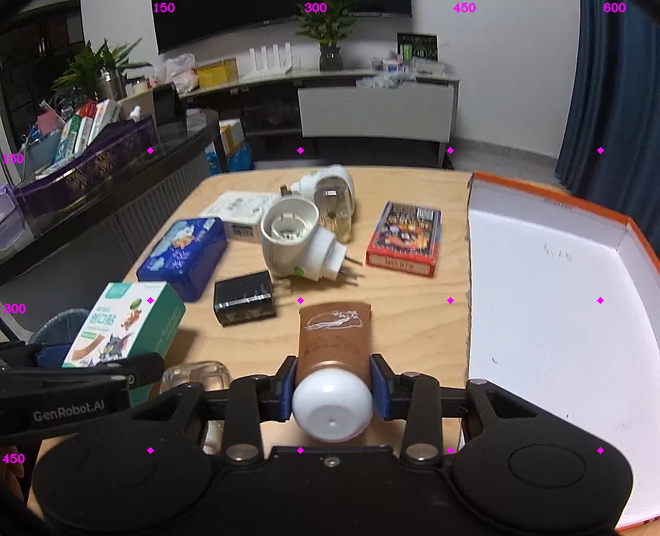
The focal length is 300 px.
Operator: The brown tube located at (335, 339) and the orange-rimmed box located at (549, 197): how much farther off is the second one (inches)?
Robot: 5.2 in.
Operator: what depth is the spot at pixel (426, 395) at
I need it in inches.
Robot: 3.2 in.
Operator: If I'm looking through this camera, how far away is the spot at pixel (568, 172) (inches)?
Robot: 44.9 in.
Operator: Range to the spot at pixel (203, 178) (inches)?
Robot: 24.0 in.
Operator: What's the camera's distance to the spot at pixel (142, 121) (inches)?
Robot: 15.0 in.
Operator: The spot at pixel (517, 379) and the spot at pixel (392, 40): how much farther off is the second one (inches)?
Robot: 36.7 in.
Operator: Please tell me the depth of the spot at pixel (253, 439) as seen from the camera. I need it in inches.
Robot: 2.4 in.
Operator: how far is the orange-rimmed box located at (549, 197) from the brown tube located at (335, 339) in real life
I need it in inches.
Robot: 11.8 in.
